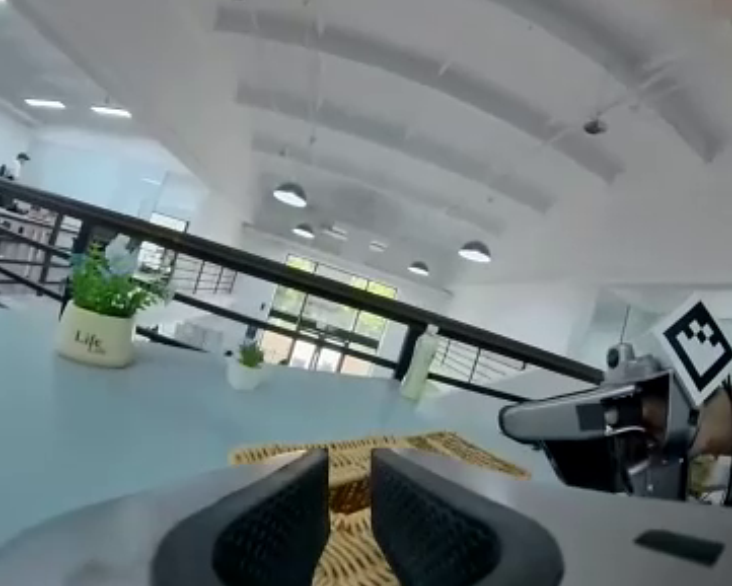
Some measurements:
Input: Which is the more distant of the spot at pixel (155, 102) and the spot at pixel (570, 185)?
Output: the spot at pixel (570, 185)
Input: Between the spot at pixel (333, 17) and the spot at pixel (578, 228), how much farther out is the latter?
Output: 1.86 m
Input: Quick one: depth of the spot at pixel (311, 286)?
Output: 1.08 m
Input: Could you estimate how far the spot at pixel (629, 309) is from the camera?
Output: 4.15 m
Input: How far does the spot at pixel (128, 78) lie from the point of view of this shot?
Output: 2.07 m
